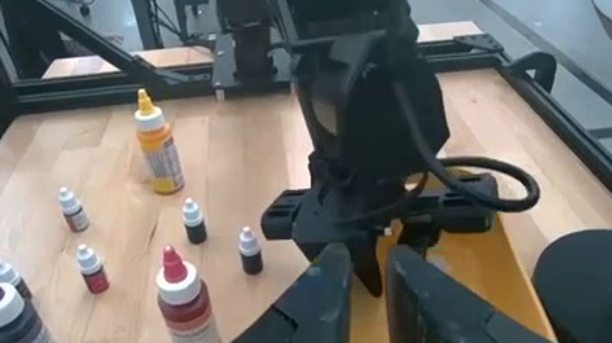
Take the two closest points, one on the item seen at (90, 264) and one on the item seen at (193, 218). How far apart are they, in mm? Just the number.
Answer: 81
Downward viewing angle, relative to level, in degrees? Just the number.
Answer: 36
